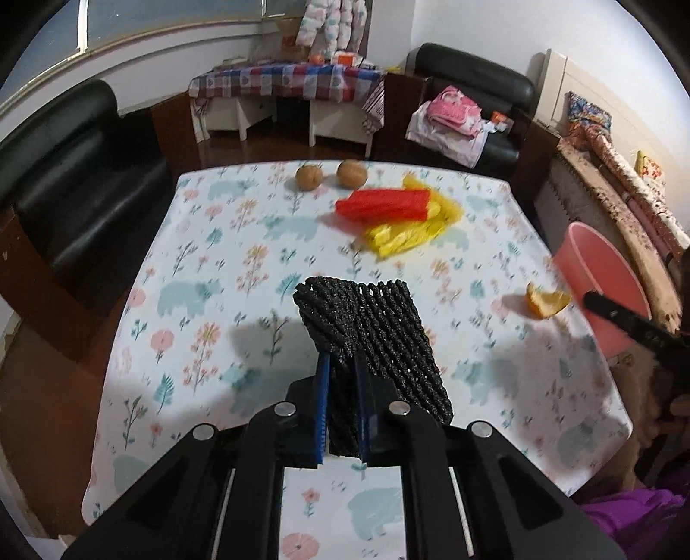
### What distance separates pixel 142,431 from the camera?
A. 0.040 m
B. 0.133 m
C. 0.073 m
B

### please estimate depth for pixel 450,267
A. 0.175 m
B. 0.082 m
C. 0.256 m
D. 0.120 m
C

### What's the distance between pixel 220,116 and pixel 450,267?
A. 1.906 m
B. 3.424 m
A

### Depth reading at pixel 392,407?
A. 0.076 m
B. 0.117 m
A

